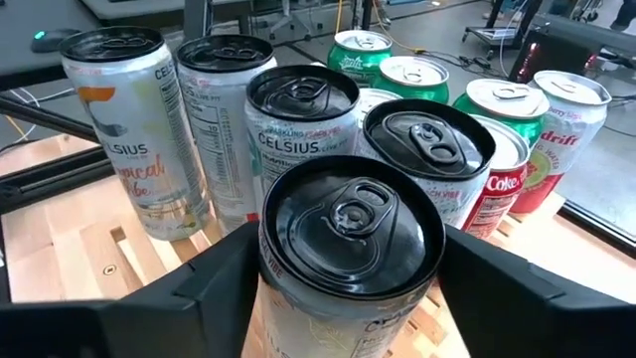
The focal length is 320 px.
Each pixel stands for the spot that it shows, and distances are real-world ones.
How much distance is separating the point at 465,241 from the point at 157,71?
0.605ft

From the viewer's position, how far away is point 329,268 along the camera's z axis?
0.266 ft

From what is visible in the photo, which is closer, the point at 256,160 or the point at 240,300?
the point at 240,300

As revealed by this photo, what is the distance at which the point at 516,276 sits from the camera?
0.068m

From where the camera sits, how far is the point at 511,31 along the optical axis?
340.7cm

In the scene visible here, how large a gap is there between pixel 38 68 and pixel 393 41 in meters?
3.392

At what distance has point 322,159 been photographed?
0.103 meters

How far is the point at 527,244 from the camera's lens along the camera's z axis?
0.292 meters

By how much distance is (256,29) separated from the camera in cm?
343.4

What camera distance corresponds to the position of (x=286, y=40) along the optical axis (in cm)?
336.3

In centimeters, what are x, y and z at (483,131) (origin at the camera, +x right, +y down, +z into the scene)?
(6.7, -2.0, 13.4)

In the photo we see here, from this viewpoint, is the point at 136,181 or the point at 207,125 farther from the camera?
the point at 136,181

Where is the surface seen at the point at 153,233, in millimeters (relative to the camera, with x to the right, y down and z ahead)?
(-141, 45, 264)

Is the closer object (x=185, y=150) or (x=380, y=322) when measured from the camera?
(x=380, y=322)

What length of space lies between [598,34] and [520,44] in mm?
936

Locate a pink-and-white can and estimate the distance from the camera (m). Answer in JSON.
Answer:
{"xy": [556, 140], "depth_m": 0.250}

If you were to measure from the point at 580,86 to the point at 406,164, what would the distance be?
23.8 centimetres

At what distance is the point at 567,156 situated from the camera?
0.851 feet

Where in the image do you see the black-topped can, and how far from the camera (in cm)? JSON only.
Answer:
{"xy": [350, 250], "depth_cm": 8.5}
